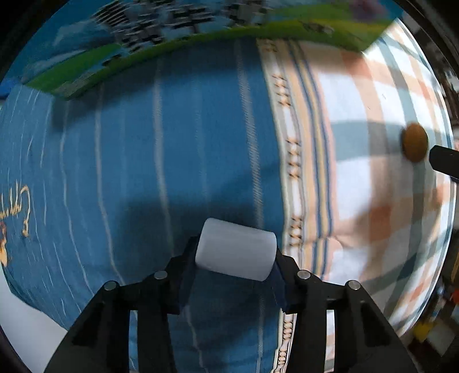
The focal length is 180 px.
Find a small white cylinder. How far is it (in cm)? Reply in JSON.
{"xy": [230, 249], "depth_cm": 8.6}
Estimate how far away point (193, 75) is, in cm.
8.7
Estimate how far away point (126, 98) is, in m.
0.090
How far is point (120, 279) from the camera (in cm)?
10.6
